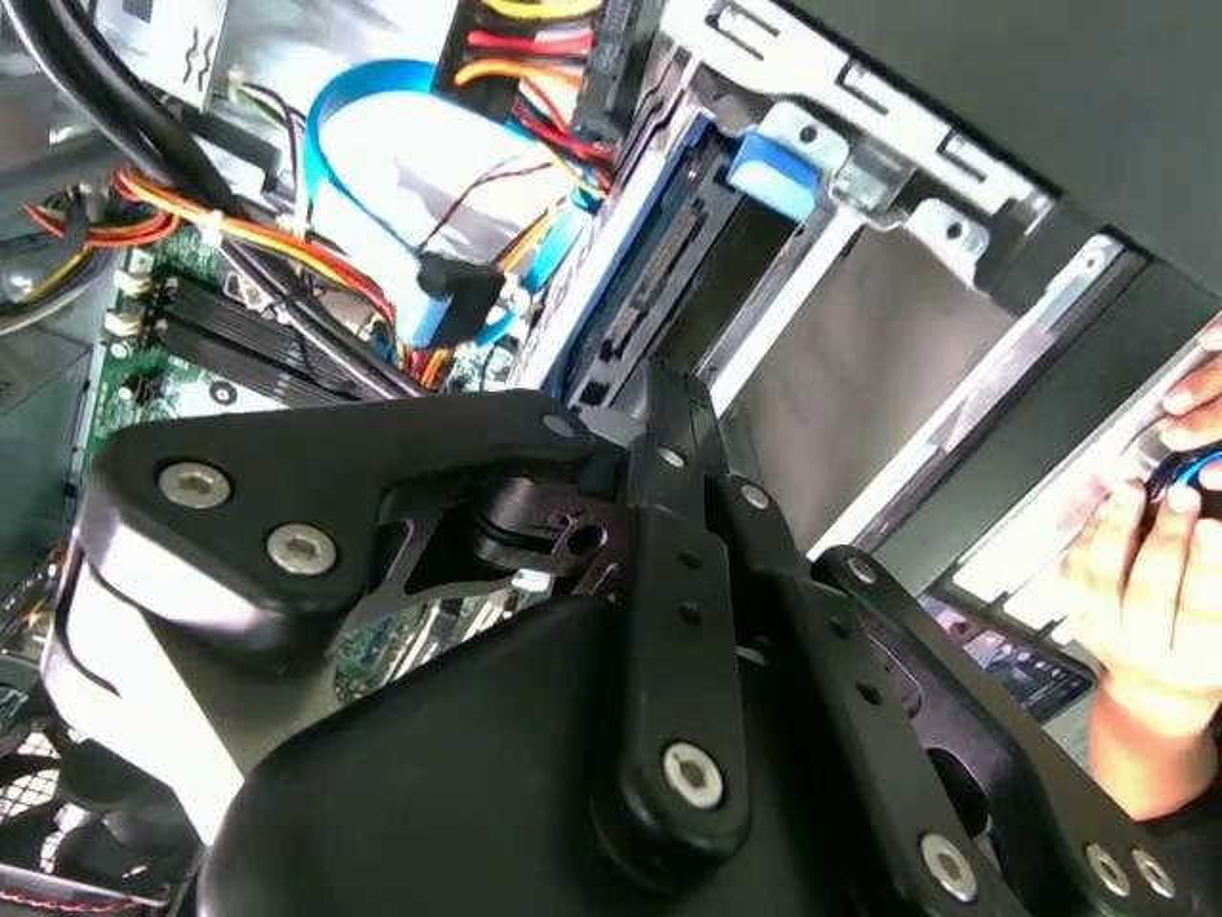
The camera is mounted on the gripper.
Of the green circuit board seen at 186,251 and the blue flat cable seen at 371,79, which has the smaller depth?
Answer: the blue flat cable
